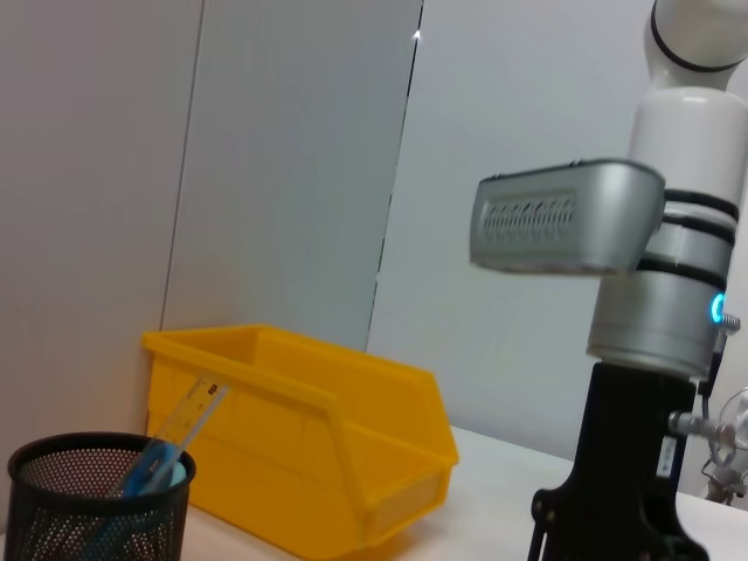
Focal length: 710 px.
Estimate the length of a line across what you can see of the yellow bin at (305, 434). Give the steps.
Physical span ≈ 23.7 cm
Opposite edges: (148, 403), (448, 488)
Apparent span = √((448 − 148)² + (488 − 403)²) = 312 px
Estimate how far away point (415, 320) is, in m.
0.90
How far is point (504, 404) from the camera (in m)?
0.86
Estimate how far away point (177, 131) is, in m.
0.53
